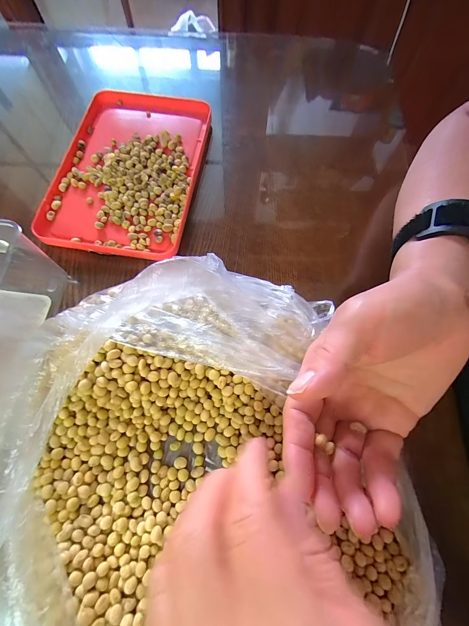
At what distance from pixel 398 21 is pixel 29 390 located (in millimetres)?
1271

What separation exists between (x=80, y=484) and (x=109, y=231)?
209 millimetres

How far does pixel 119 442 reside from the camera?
0.656 feet

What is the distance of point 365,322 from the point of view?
0.143 meters

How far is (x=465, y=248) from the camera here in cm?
17.4

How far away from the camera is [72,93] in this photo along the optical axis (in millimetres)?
1004

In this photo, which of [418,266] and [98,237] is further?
[98,237]

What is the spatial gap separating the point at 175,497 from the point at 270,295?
0.157m

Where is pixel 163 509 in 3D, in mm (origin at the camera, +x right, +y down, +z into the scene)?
(-49, 135, 190)

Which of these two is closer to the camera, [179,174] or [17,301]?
[17,301]

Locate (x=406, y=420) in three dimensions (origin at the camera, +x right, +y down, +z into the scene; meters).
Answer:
(0.102, 0.064, 0.164)

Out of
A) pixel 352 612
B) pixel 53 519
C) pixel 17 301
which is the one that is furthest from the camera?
pixel 17 301

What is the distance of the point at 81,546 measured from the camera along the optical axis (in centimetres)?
17.9

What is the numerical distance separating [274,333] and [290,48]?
0.440m

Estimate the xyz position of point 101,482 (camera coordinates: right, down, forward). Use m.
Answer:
(-0.093, 0.119, 0.195)

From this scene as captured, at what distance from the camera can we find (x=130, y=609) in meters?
0.161

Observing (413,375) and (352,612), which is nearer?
(352,612)

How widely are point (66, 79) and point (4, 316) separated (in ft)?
3.801

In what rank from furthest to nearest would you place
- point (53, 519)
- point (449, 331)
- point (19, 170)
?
point (19, 170)
point (53, 519)
point (449, 331)

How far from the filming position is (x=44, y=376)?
16.0 cm

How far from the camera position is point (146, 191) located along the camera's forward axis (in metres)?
0.277

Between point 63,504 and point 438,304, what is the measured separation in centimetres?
26.8

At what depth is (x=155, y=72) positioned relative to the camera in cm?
101.7
